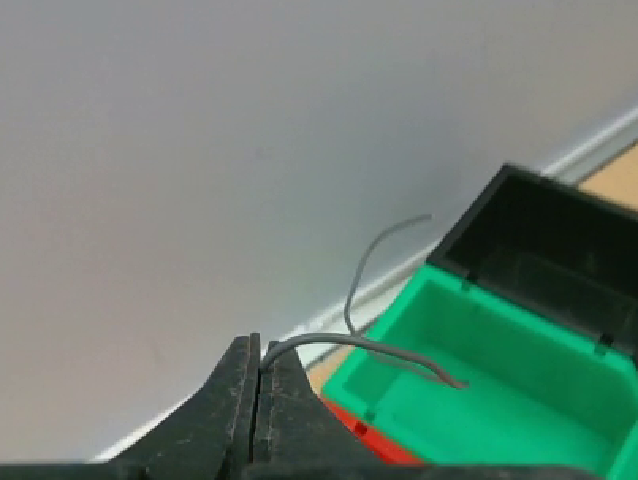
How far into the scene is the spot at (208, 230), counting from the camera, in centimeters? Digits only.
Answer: 37.5
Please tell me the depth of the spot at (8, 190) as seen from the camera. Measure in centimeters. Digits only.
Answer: 28.1
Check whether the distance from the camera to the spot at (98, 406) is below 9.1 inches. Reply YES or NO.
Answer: NO
